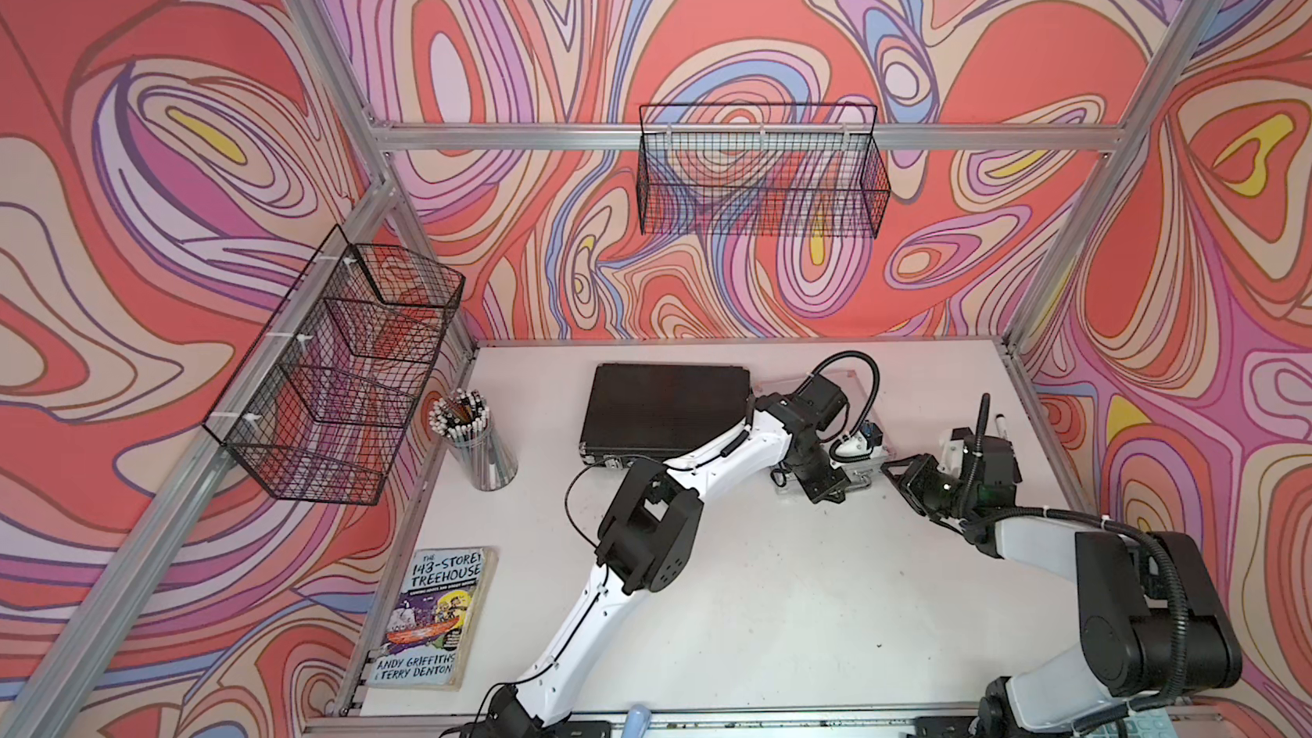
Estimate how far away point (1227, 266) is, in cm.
74.5
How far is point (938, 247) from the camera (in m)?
1.102
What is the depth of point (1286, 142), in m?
0.667
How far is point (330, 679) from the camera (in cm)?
82.1
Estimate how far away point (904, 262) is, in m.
1.122
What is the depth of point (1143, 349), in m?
0.886
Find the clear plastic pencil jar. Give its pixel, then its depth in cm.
(460, 414), 91.1 cm
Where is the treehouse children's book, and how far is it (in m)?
(440, 610), 0.839 m
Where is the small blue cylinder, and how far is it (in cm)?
(636, 719), 74.1 cm
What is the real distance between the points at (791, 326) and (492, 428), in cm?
64.5
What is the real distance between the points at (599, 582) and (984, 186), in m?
0.912
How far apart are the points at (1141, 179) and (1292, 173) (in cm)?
25.5
